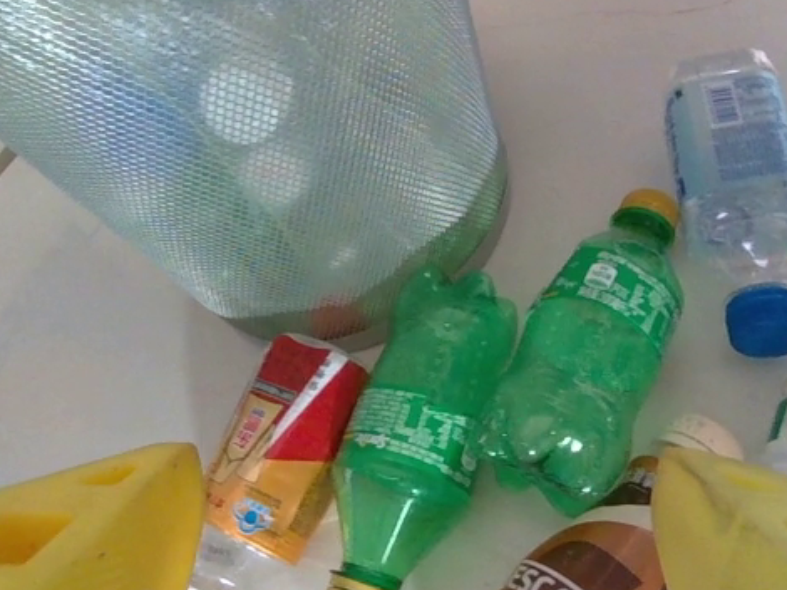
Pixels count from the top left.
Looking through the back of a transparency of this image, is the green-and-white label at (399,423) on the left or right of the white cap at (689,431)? Right
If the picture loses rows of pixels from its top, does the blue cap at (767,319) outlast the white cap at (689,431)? No
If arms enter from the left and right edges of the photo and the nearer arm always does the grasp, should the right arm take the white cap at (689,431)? Yes
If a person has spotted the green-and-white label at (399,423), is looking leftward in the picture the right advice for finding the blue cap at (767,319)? No
